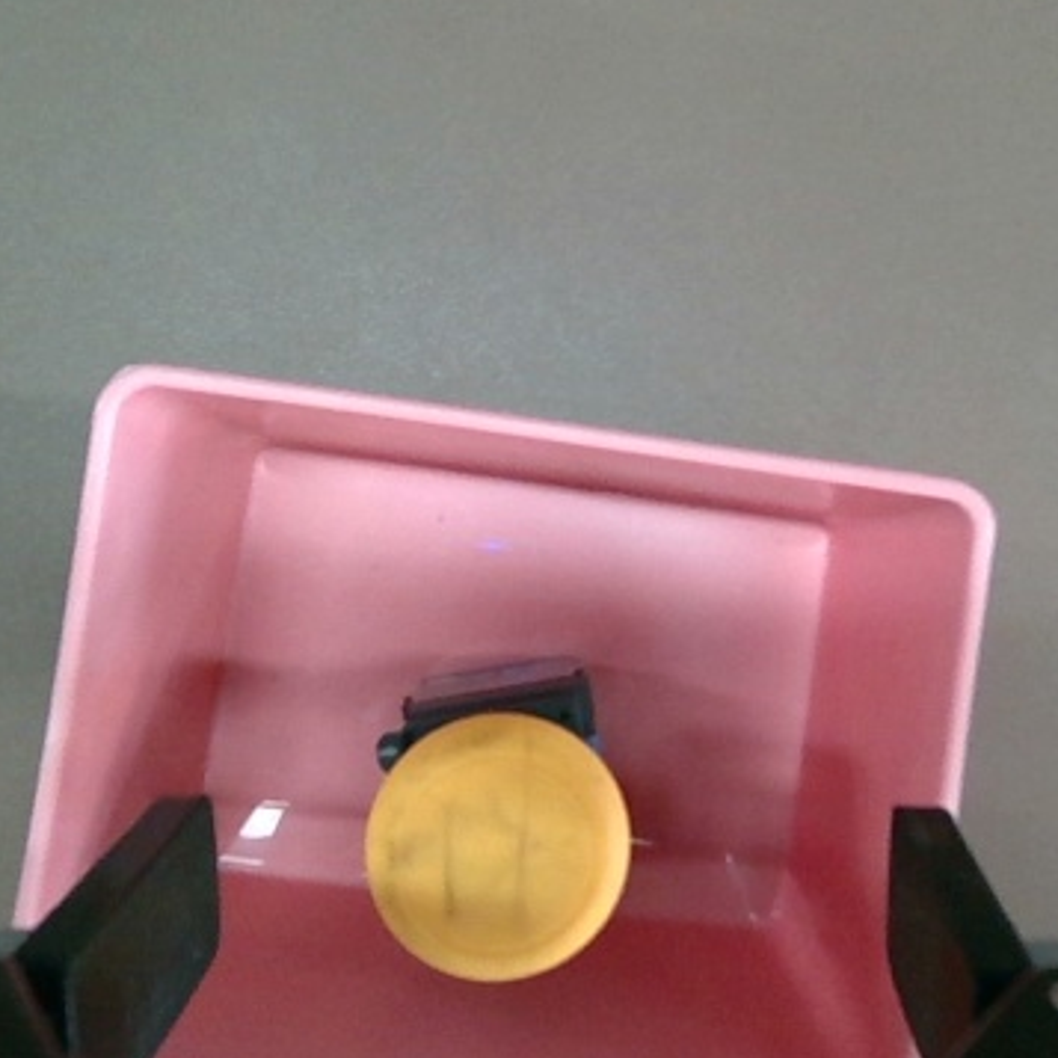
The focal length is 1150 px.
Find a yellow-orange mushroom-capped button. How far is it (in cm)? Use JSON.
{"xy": [499, 849], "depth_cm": 16.7}
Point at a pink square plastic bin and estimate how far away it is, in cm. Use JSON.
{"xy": [896, 623], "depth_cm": 21.6}
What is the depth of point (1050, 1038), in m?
0.10
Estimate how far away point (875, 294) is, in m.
0.26
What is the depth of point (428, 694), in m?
0.23
